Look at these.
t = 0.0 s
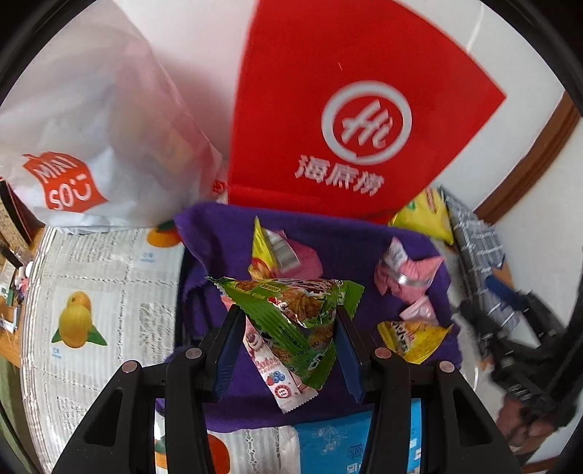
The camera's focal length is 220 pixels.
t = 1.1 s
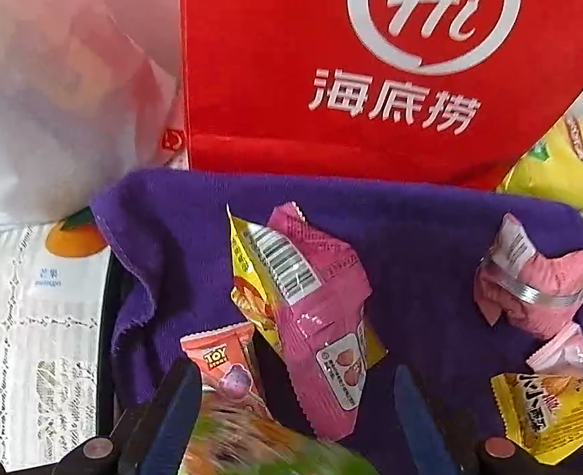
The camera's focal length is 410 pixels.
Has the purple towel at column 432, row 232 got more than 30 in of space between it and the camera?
no
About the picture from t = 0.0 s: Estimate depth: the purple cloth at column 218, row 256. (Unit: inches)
Around 8.9 in.
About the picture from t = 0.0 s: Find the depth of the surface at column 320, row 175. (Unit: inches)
8.4 in, roughly.
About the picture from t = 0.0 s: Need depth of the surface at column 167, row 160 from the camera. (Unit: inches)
6.5 in.
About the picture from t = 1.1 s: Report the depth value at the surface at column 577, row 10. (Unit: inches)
5.7 in, roughly.
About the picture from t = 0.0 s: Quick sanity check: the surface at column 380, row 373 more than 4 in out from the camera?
no
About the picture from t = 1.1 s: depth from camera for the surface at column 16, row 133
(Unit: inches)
6.1 in.
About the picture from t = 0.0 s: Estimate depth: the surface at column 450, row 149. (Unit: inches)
Close to 6.6 in.
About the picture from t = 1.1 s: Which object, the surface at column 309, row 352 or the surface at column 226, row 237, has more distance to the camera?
The surface at column 226, row 237 is more distant.
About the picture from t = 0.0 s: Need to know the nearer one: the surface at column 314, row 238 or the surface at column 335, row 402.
The surface at column 335, row 402 is closer to the camera.
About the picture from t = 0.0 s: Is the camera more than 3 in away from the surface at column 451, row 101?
yes
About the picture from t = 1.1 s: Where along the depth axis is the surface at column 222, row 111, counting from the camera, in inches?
Looks like 8.3 in.
